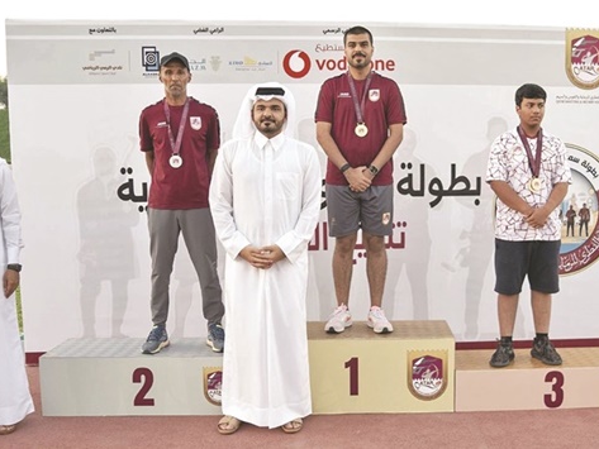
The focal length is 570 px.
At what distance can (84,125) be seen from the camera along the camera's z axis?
409 centimetres

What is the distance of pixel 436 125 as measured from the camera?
431 centimetres

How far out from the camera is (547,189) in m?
3.20

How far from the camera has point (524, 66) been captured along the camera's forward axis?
4.35 meters

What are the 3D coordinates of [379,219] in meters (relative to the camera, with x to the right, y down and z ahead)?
(0.46, -0.03, 3.34)

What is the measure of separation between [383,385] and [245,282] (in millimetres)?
1015

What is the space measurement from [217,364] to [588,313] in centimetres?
303

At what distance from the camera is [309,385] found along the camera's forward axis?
3.10 m

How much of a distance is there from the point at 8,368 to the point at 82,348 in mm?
514

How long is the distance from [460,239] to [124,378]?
2621 millimetres

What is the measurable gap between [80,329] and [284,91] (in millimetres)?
2473

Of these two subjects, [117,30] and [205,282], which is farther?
[117,30]

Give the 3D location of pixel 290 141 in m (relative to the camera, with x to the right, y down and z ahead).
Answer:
(-0.05, -0.43, 2.98)

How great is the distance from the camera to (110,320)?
4196 mm

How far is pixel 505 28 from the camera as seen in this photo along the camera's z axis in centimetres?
432

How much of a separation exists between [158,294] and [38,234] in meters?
1.39

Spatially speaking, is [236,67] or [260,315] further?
[236,67]

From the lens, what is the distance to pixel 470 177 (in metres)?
4.38

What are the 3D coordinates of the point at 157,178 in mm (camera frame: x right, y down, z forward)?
(-798, -256, 3198)

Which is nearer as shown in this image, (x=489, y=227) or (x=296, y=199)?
(x=296, y=199)

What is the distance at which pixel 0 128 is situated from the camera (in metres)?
7.06
